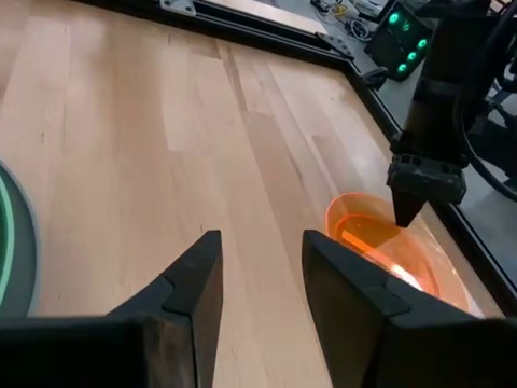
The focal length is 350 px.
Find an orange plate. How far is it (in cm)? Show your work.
Position in the image: (389, 247)
Edge pixels: (330, 202), (460, 278)
Size in pixels = √((460 - 330)² + (278 - 202)²) = 151 px
Real size ≈ 15.9 cm
Distance from the camera = focal length · real size / size in pixels = 350 · 15.9 / 151 = 36.9 cm
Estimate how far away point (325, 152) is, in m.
0.429
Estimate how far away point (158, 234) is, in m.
0.269
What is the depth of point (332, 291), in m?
0.081
